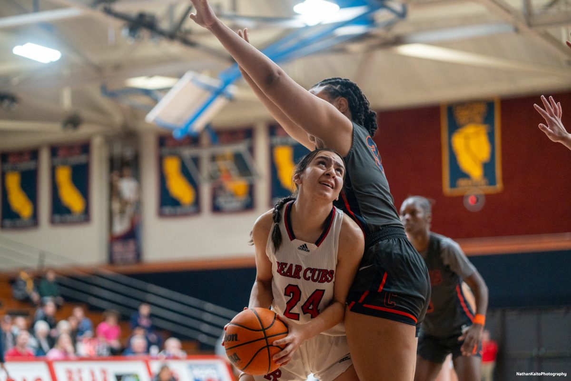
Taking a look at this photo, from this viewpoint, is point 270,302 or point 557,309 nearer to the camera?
point 270,302

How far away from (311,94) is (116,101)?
54.9 ft

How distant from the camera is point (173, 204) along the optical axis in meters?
19.4

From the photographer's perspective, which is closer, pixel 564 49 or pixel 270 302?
pixel 270 302

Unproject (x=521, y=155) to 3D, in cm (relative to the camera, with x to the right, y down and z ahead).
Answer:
(531, -79, 1598)

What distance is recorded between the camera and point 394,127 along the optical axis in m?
17.3

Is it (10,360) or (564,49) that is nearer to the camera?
(10,360)

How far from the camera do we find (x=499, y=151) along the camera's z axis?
16.1 m

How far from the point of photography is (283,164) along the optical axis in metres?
18.1

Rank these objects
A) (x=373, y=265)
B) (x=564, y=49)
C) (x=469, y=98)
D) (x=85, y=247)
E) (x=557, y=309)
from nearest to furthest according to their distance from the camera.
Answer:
(x=373, y=265) → (x=564, y=49) → (x=557, y=309) → (x=469, y=98) → (x=85, y=247)

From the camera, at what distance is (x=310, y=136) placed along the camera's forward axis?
12.8ft

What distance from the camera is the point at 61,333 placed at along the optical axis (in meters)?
13.5

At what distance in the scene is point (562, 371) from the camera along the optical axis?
11883 millimetres

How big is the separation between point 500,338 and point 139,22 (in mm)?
9020

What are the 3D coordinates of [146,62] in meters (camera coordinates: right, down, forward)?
(-3.43, -3.16, 17.52)

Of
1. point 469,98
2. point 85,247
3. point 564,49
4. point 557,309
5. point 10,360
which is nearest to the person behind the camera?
point 10,360

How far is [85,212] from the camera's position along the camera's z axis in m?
20.2

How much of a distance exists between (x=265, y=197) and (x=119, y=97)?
457 centimetres

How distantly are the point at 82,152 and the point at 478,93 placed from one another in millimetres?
11237

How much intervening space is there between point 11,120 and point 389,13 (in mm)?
11701

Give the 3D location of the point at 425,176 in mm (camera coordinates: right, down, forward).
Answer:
(3341, -335, 16953)

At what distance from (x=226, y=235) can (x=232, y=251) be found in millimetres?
472

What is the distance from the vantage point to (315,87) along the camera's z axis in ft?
12.7
